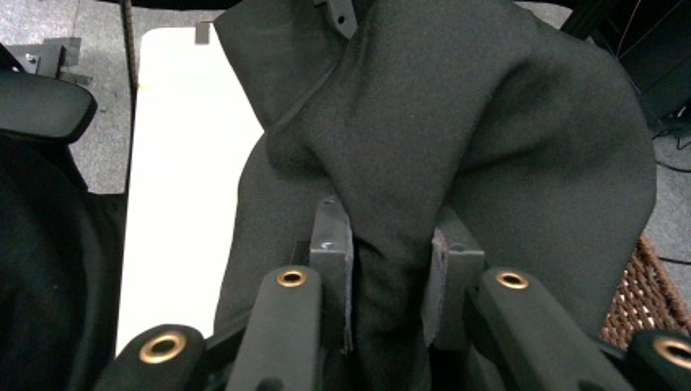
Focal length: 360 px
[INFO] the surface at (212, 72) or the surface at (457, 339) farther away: The surface at (212, 72).
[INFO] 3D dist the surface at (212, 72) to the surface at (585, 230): 51.9 cm.
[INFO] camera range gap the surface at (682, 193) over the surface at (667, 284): 100.9 cm.
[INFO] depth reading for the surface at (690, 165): 137.9 cm.
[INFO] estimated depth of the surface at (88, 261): 43.3 cm.
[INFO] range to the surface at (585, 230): 11.5 cm.
